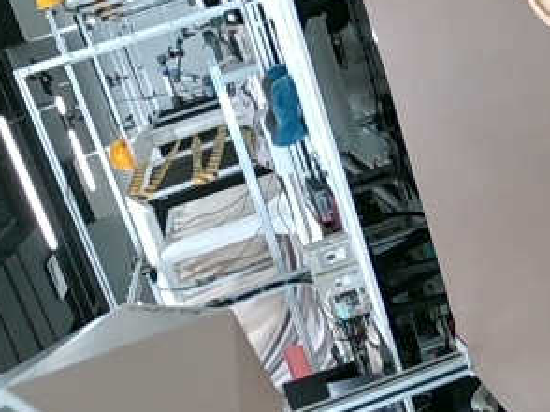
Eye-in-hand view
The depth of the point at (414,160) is 133 centimetres.
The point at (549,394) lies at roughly 99 centimetres from the camera.
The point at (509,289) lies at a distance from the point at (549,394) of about 15 centimetres.
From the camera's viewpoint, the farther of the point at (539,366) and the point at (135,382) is the point at (539,366).
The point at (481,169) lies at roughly 97 centimetres from the camera.
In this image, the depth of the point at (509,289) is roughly 102 centimetres.
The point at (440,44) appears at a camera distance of 95 centimetres.
